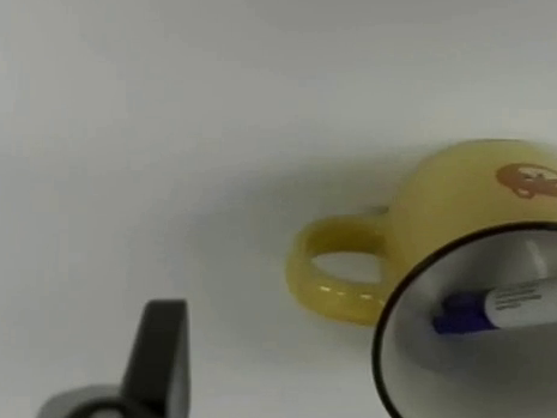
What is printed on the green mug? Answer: The mug is yellow, not green, and it has a reddish-orange design that is partly cut off.
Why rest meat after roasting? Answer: Resting helps the meat keep its juices when it is cut.
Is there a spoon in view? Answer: No, there isn't.
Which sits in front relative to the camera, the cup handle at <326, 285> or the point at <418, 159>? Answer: The cup handle at <326, 285>.
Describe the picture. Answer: A yellow mug with a dark rim holds a white marker with a blue cap on a plain white surface, with part of a dark gripper at the lower left.
